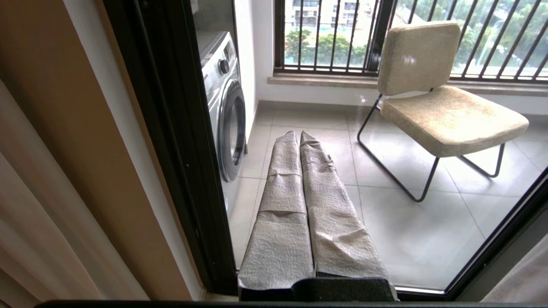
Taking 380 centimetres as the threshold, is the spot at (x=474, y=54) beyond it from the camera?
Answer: no
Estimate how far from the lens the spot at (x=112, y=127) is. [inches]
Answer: 20.6 inches
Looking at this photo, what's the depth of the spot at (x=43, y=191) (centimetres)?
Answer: 56.2 centimetres
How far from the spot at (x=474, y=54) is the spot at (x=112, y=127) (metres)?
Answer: 2.358 metres
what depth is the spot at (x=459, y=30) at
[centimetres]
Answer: 159.6 centimetres
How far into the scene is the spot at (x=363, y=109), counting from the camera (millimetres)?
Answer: 2239 millimetres
